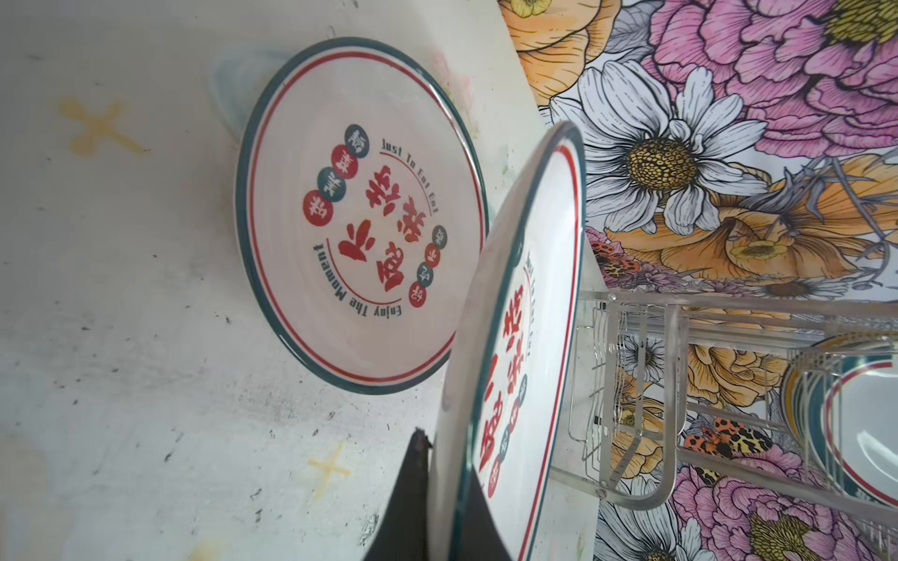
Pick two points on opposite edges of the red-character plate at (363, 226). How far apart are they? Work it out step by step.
Physical size ≈ 18.7 cm
Edges: (309, 368), (405, 56)
Size in pixels = √((405 − 309)² + (368 − 56)²) = 326 px
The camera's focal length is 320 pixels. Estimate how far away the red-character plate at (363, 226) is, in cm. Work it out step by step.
Depth = focal length × physical size / size in pixels = 320 × 18.7 / 326 = 18.4 cm
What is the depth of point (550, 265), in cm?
17.9
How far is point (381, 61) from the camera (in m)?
0.193
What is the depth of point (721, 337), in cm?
77.3
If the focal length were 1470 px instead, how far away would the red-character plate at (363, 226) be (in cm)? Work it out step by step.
Depth = focal length × physical size / size in pixels = 1470 × 18.7 / 326 = 84.3 cm
